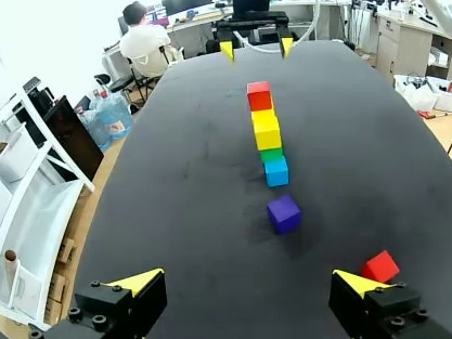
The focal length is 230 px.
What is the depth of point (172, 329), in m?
0.222
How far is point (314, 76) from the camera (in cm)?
53.2
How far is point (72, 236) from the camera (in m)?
1.283
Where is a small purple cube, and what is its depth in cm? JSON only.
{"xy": [283, 211], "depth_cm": 26.8}
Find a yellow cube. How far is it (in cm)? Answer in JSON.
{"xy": [266, 126], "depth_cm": 27.7}
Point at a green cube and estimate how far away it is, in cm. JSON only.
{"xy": [269, 155], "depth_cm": 31.0}
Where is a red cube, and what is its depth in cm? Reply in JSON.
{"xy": [256, 90], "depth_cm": 28.1}
